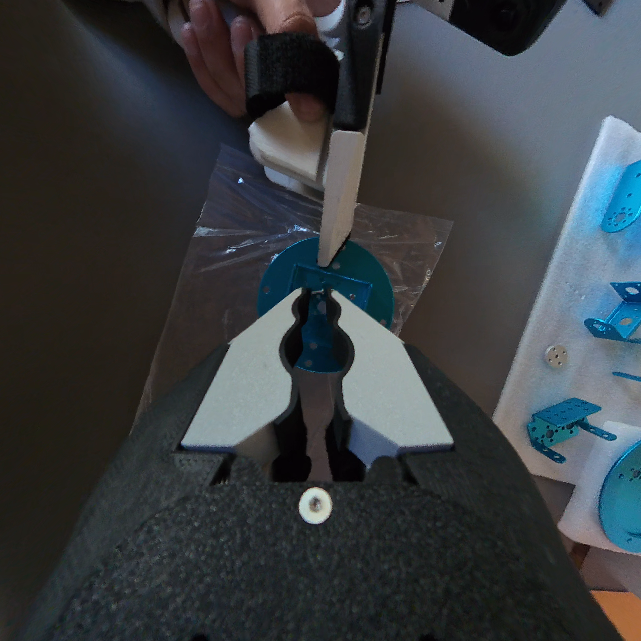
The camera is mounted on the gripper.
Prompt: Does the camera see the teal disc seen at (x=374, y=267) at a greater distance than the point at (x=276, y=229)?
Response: No.

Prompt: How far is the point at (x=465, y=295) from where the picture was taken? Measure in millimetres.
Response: 229

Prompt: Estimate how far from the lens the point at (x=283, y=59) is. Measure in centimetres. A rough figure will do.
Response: 11

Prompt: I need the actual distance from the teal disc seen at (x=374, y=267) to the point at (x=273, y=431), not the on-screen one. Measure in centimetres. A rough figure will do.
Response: 11

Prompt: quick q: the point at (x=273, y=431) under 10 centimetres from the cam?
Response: Yes.

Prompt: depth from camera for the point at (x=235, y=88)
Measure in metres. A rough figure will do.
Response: 0.15

